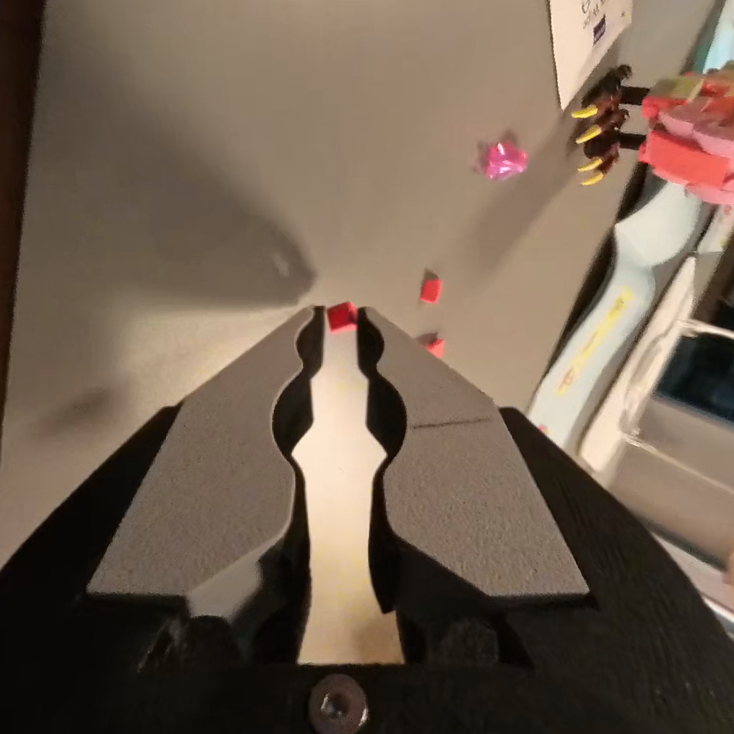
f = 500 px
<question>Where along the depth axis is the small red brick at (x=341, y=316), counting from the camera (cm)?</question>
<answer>14.9 cm</answer>
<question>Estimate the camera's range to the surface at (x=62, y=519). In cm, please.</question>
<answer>7.3 cm</answer>
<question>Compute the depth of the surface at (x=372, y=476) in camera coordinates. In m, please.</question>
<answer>0.234 m</answer>
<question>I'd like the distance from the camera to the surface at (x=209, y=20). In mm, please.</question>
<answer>101 mm</answer>
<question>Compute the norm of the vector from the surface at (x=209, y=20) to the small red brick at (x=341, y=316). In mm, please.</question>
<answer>78 mm</answer>
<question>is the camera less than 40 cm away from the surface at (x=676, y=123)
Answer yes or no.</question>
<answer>yes</answer>
